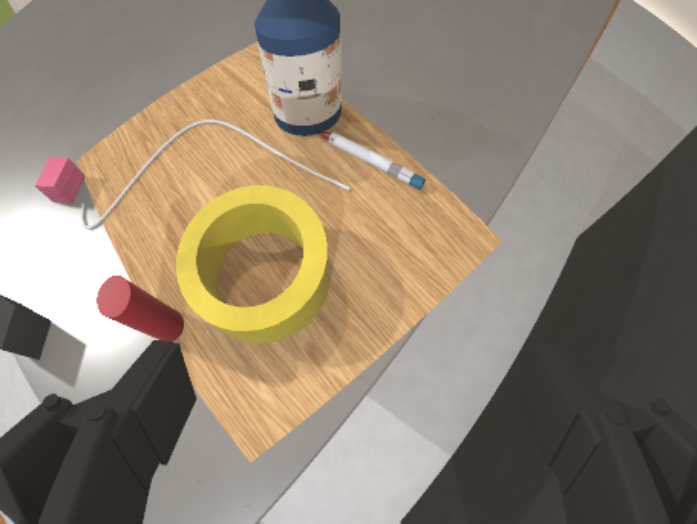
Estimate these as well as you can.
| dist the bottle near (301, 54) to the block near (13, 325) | 32.8 cm |
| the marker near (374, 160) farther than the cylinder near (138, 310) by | 11.1 cm |
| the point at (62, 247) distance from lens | 29.8 cm |
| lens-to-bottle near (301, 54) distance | 24.9 cm |
